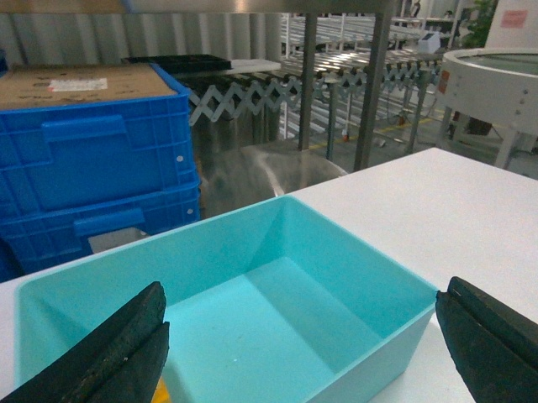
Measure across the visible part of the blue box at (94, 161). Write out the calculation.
Real span ≈ 15.8 cm
Endpoints: (83, 104), (103, 201)
Span in the image = √((103 - 83)² + (201 - 104)²) = 99 px
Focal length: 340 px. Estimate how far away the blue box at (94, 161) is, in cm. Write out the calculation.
Depth = focal length · real span / span in the image = 340 · 15.8 / 99 = 54.3 cm
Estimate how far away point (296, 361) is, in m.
0.357
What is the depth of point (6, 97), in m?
0.527
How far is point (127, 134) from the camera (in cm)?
52.2
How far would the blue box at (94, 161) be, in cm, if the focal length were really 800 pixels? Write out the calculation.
Depth = focal length · real span / span in the image = 800 · 15.8 / 99 = 127.7 cm
